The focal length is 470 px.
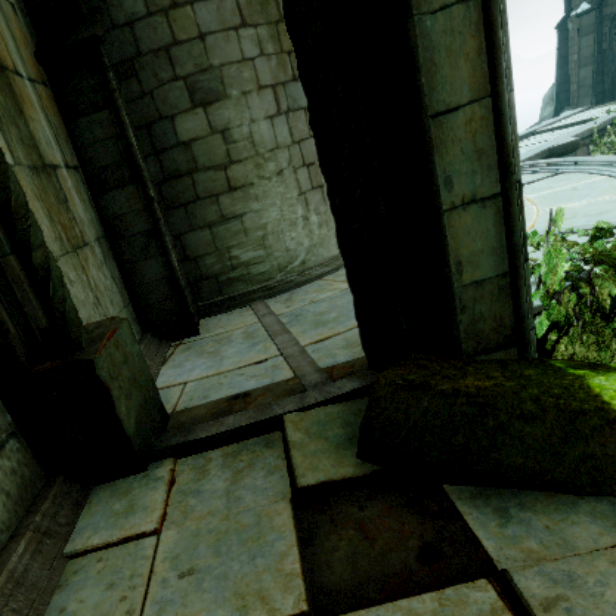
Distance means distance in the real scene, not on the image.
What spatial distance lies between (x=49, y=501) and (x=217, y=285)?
4946 millimetres

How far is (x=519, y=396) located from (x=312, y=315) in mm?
3666

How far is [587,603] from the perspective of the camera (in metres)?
1.65

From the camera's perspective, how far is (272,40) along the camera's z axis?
7.23 metres

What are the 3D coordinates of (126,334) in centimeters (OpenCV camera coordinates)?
(-148, 22, 368)

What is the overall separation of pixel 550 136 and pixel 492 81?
17.6m

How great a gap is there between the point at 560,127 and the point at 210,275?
17.6 meters

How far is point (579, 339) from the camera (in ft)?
12.9

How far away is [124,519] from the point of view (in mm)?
2689

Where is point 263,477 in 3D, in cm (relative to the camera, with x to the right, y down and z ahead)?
(-29, 107, 285)

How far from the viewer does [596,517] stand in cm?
208

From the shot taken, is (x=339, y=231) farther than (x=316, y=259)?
No

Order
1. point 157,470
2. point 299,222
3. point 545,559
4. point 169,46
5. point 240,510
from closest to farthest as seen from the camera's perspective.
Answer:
point 545,559 → point 240,510 → point 157,470 → point 169,46 → point 299,222

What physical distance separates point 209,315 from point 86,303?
257 cm

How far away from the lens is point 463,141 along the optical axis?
2948 mm

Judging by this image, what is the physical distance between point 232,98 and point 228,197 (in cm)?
131

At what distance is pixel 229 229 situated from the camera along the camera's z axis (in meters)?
7.29

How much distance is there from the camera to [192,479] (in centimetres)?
302

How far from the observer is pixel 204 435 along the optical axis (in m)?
3.31

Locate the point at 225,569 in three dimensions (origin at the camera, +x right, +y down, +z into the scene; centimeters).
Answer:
(-41, 128, 214)

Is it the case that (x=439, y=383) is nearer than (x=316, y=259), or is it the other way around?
(x=439, y=383)

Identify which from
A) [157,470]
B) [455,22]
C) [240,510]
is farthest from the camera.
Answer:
[157,470]
